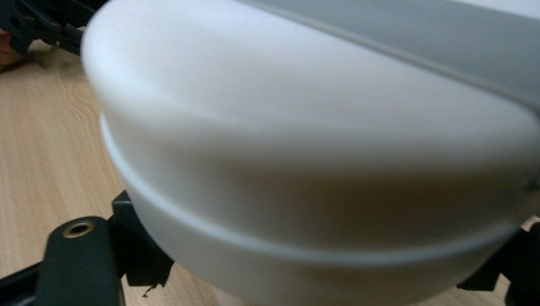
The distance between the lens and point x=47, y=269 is 2.1 in.
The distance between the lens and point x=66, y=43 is 10.6 in.
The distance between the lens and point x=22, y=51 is 10.8 in.
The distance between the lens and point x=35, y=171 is 7.6 in.
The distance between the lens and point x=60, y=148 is 8.2 in.
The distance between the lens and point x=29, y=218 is 6.5 in.
